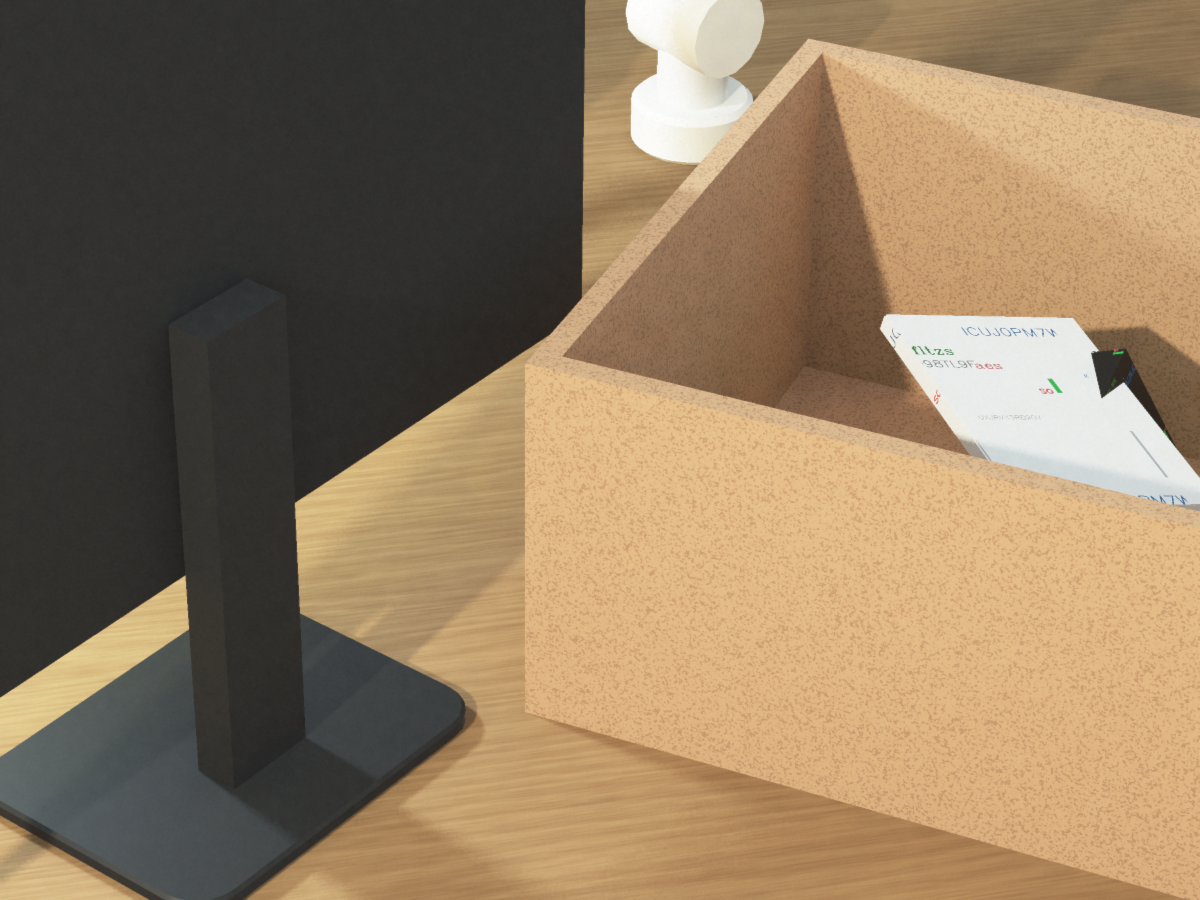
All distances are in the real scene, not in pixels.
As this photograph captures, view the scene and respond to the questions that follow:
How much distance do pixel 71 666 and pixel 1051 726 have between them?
21.19 inches

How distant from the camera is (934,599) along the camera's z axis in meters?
1.641

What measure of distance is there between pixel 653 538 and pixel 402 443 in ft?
1.148

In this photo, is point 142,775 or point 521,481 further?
point 521,481

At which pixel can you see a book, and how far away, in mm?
(1040, 403), 1792 mm

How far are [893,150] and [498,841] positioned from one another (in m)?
0.517

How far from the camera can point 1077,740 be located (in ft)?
5.410

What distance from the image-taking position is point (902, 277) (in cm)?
201.9

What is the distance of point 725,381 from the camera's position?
6.356 ft

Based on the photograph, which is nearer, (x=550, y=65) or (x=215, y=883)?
(x=215, y=883)

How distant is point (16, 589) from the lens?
1562 millimetres

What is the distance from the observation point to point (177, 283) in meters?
1.579

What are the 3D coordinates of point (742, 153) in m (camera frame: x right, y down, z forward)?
(0.080, -0.166, 1.868)

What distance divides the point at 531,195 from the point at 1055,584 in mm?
377

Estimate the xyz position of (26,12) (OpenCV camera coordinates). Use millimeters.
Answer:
(-246, -187, 1432)

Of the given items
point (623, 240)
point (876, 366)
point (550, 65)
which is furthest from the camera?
point (623, 240)

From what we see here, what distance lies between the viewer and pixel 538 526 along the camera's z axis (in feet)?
5.647

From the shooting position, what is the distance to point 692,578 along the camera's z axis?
1697 mm
